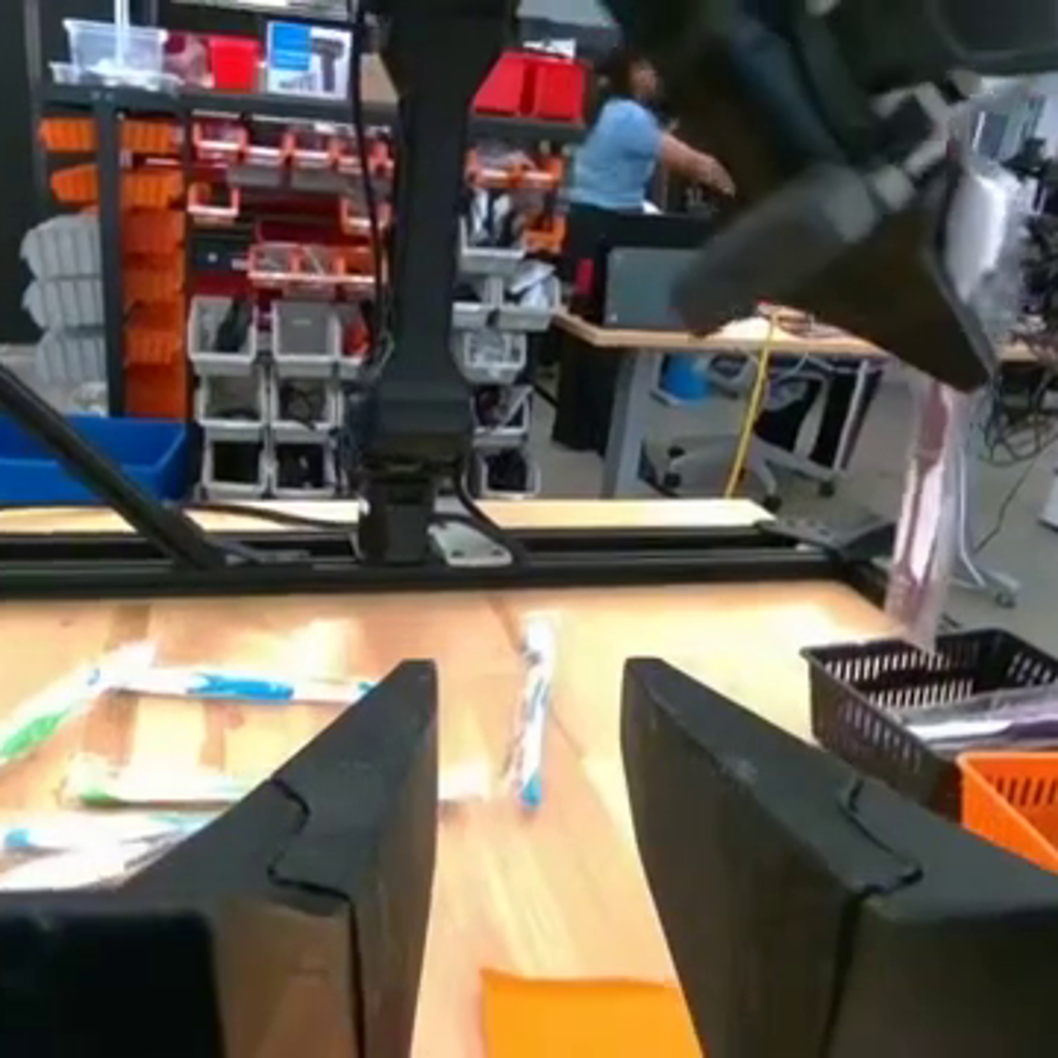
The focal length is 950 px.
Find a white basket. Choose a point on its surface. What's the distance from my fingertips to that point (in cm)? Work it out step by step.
Where the fingertips would meet: at (525, 694), depth ≈ 10.9 cm
White basket: at (60, 248), depth ≈ 249.4 cm
Ahead = object depth - fingertip depth = 249.4 - 10.9 = 238.5 cm
Right of the fingertips ≈ -99.6 cm
Down from the fingertips ≈ -77.0 cm
Distance = √(ahead² + right² + down²) = √(238.5² + (-99.6)² + (-77.0)²) = 269.7 cm
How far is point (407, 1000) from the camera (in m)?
0.082
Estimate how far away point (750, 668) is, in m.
0.620
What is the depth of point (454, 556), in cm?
70.5
